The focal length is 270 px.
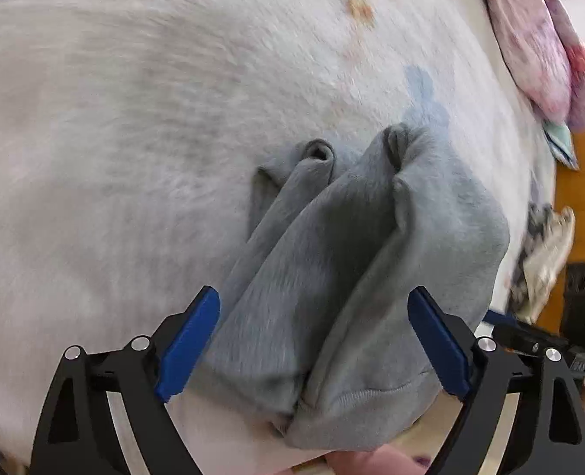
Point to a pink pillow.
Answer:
(538,48)

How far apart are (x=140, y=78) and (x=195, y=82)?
0.099 feet

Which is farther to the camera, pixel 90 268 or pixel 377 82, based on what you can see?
pixel 377 82

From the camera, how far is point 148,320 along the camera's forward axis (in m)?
0.120

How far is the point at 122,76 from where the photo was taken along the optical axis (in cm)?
9.3

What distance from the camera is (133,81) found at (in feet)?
0.315

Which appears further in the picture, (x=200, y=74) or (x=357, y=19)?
(x=357, y=19)

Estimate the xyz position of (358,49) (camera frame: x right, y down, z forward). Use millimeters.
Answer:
(46, -139, 156)

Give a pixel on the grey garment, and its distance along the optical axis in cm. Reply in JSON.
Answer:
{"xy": [348, 286], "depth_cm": 13.7}

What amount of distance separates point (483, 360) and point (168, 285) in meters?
0.139

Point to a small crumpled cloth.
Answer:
(543, 251)

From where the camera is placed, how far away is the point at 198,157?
0.123 m

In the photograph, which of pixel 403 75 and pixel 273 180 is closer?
pixel 273 180

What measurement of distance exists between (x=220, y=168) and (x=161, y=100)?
0.048m

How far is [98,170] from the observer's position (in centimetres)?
9.8

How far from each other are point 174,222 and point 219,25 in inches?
4.40

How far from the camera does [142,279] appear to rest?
11.7 centimetres

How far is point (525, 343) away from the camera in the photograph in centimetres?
19.1

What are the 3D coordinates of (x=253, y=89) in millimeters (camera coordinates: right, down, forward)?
(-23, -81, 128)

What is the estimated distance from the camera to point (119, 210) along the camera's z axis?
107 millimetres
